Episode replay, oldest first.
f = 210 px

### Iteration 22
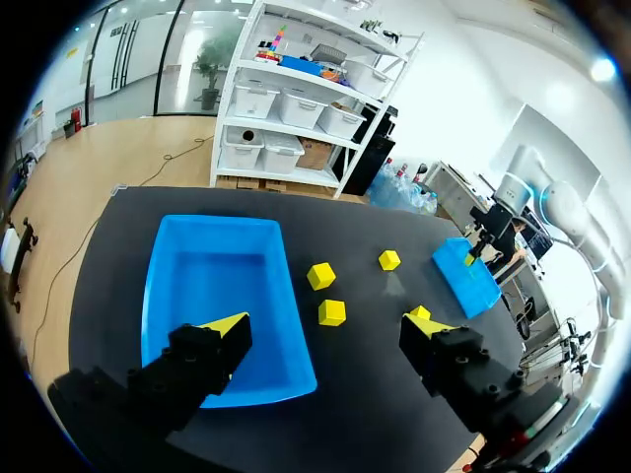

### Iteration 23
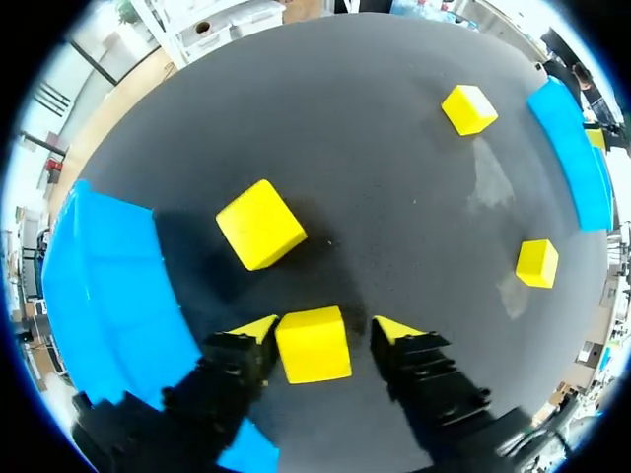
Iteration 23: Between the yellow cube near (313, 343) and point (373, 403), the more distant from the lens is point (373, 403).
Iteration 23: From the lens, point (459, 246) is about 12 centimeters away.
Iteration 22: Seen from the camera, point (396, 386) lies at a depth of 26 centimeters.
